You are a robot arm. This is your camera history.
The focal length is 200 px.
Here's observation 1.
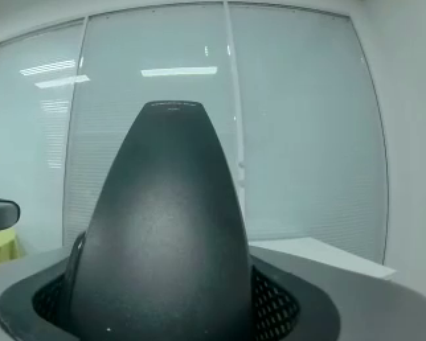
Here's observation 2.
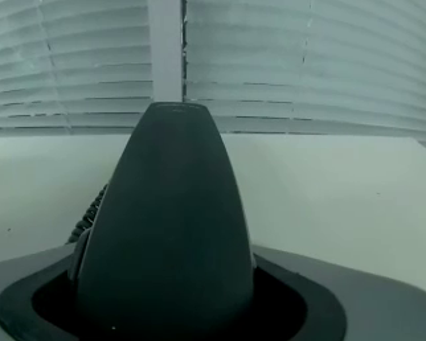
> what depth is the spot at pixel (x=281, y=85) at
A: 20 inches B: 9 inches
B
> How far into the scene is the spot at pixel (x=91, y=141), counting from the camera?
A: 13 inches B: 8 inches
B
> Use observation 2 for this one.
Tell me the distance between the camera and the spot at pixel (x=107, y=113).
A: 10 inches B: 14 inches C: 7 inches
A
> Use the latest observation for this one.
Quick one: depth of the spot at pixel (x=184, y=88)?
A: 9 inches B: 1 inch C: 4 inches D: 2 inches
A
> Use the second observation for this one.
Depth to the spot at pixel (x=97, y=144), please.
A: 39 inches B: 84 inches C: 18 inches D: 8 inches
D
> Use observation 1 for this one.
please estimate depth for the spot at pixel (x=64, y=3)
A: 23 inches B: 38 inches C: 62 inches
B
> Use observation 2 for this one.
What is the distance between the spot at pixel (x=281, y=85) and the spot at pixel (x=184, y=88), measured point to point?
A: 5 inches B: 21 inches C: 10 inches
A
